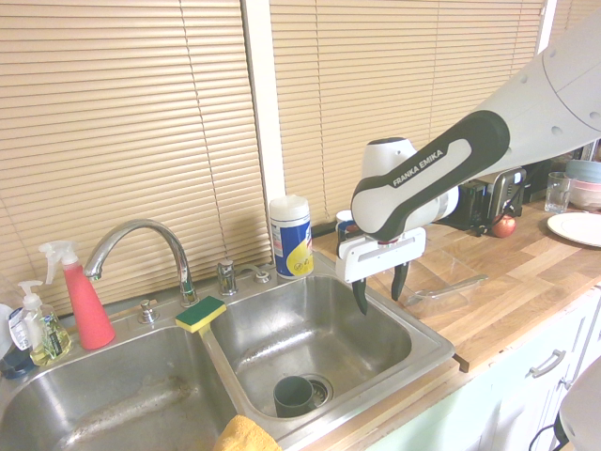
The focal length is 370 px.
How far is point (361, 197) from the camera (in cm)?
54.7
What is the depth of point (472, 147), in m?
0.412
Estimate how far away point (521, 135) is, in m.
0.390
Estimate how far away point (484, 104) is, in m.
0.417
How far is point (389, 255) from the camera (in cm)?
72.0
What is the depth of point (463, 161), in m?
0.424
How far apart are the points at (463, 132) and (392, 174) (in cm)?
11.1
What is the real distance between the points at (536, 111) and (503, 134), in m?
0.036
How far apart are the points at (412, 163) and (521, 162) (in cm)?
12.0
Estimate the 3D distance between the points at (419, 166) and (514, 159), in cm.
10.4
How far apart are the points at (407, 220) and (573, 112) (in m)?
0.224
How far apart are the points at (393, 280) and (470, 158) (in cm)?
41.8
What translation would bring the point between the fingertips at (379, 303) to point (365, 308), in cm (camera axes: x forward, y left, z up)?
-3.2, 3.5, -0.3
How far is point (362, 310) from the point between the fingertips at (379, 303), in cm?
5.0
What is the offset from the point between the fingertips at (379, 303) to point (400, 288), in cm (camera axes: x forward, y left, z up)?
-0.3, -4.3, 3.2
